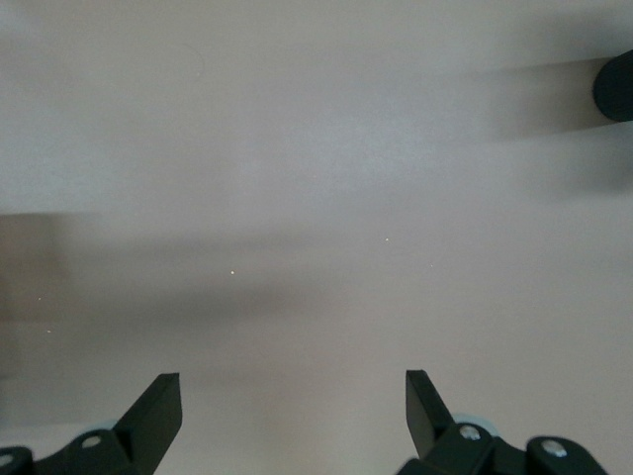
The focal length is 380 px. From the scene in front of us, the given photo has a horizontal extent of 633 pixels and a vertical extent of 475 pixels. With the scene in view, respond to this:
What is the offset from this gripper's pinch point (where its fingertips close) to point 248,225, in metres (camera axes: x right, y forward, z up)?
(-0.097, 0.425, 0.081)

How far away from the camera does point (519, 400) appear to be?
2.064ft

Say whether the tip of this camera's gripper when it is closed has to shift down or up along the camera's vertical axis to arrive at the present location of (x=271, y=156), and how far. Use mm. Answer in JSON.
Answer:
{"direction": "up", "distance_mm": 183}

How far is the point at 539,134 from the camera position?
570mm

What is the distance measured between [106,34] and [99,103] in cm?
9.9

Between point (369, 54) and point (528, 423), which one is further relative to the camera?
point (528, 423)

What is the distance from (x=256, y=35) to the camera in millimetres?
552

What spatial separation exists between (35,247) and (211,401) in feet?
1.216

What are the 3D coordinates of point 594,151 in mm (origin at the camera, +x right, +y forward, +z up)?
(417, 573, 132)

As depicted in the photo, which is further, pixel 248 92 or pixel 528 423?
pixel 528 423

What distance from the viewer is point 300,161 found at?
0.576 meters

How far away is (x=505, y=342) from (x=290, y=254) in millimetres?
376

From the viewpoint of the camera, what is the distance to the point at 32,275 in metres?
0.601

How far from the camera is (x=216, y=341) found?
61.5cm

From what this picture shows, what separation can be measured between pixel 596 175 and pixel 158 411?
0.674m

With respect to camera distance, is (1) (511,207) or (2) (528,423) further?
(2) (528,423)

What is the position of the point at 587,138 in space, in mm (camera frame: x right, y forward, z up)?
(404, 571, 152)

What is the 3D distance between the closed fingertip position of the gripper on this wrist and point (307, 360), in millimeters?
476

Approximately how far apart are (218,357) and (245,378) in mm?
57

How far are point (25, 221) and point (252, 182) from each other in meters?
0.361

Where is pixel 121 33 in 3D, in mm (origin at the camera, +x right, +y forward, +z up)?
(-288, 551, 300)

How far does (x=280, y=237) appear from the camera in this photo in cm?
59.2

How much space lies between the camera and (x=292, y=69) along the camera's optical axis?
0.559 metres

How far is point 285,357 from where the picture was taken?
0.619 metres

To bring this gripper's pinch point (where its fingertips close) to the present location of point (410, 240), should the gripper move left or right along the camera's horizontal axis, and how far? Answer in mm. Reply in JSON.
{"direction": "right", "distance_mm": 153}
